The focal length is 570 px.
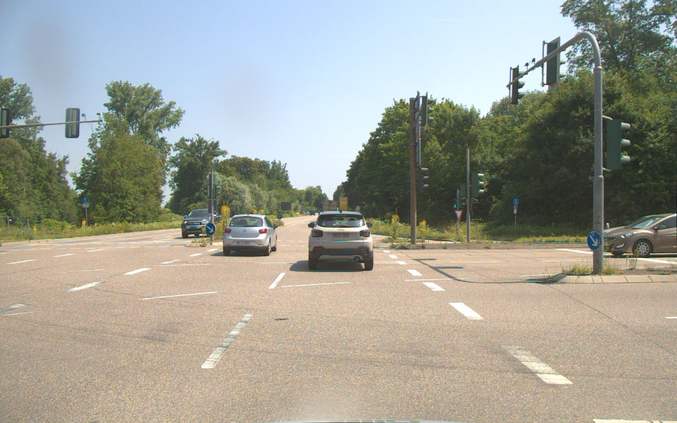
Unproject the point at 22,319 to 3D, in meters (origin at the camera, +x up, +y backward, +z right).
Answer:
(-1.50, -8.06, -4.56)

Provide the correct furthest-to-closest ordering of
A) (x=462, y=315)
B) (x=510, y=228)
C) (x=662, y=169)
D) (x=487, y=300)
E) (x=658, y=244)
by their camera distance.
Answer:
(x=510, y=228) → (x=662, y=169) → (x=658, y=244) → (x=487, y=300) → (x=462, y=315)

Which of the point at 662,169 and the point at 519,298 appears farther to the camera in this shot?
the point at 662,169

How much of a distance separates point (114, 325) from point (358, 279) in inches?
259

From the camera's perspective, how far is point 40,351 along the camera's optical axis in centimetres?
619

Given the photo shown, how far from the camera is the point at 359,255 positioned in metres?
14.5

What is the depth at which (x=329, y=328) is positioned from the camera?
753 centimetres

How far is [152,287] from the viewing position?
37.5 ft

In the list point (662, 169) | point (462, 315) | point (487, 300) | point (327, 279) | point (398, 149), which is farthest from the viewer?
point (398, 149)

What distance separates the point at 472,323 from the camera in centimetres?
784

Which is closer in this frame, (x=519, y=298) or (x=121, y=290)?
(x=519, y=298)

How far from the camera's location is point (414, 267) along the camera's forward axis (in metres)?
16.3

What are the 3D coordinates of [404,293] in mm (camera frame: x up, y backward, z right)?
(-1529, -10652, 1129)

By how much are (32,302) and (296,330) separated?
525 cm

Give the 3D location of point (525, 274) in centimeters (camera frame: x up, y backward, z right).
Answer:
(-156, -1398, 445)

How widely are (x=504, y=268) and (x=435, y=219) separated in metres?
37.3

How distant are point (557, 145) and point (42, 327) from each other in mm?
39114

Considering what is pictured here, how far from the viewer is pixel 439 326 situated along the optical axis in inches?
301

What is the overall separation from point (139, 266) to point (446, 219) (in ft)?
128

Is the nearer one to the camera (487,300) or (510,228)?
(487,300)

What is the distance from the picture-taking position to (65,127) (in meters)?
26.1

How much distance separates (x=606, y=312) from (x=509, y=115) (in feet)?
196

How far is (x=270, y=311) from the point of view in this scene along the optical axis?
879 cm
